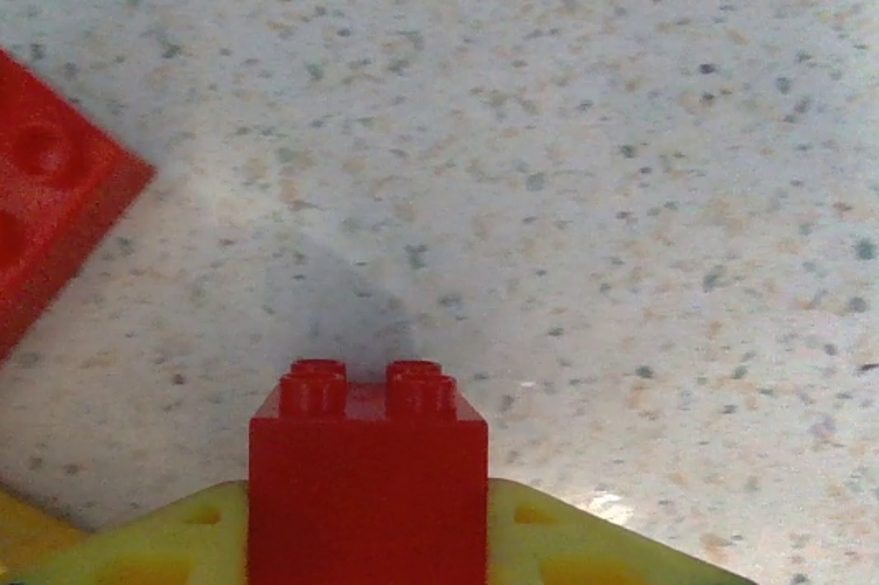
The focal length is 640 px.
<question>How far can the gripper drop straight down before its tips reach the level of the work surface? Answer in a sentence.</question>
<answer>To bring its tips level with the work surface, the hand must descend 2.3 centimetres.</answer>
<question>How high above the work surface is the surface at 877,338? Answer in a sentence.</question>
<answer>Relative to the work surface, the height of the surface at 877,338 is 0.0 centimetres.</answer>
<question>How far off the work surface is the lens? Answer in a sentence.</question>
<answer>The camera is 11.6 centimetres above the work surface.</answer>
